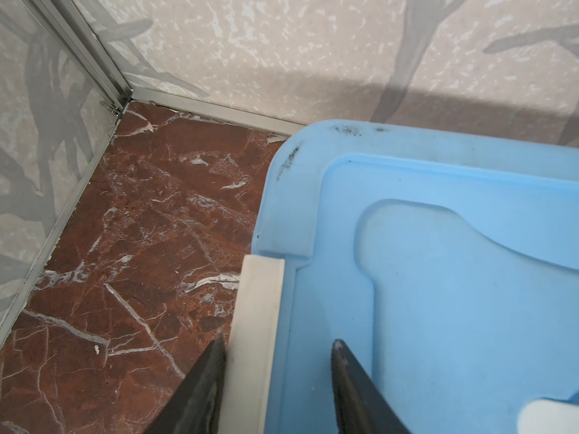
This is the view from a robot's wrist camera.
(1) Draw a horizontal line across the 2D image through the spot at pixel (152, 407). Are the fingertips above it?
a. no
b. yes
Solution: b
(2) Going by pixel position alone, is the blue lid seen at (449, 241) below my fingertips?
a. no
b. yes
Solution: a
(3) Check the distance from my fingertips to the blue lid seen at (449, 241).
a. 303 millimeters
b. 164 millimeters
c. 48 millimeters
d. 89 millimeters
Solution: d
